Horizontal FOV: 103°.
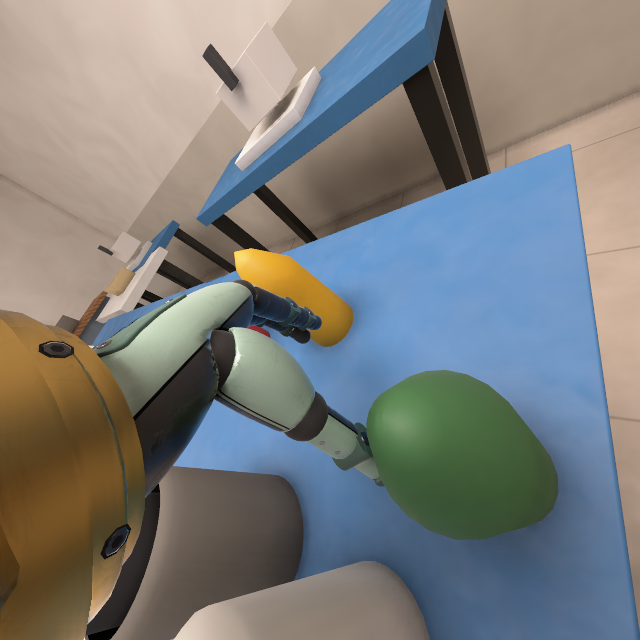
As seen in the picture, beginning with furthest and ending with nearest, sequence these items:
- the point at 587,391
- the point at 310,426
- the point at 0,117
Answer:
the point at 0,117
the point at 587,391
the point at 310,426

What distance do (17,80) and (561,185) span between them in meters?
3.057

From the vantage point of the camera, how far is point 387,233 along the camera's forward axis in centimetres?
29.5

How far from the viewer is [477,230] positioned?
0.724 feet

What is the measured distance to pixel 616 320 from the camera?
2.281 feet

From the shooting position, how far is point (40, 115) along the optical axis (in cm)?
191.3

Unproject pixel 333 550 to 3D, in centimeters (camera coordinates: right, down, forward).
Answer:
(0.9, 16.1, 17.8)

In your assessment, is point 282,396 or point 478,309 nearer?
point 282,396

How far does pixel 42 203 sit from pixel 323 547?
457.0 centimetres

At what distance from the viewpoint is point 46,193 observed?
113.97 inches

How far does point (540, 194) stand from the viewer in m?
0.199

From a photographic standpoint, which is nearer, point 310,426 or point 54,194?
point 310,426

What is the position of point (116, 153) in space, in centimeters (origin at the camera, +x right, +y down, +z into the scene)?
(-163.7, -133.9, 205.2)

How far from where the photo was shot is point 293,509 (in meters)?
0.200

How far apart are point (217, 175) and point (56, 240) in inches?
107.19

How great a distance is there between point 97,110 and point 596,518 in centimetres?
276.8

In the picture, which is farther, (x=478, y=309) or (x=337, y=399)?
(x=337, y=399)

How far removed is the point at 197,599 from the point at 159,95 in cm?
223.7

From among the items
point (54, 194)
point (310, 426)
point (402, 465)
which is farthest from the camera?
point (54, 194)

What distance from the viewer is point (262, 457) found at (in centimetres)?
26.1

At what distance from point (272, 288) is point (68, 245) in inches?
170.12

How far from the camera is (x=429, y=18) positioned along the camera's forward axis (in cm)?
53.4

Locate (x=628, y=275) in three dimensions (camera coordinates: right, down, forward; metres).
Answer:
(0.872, -0.126, 0.721)
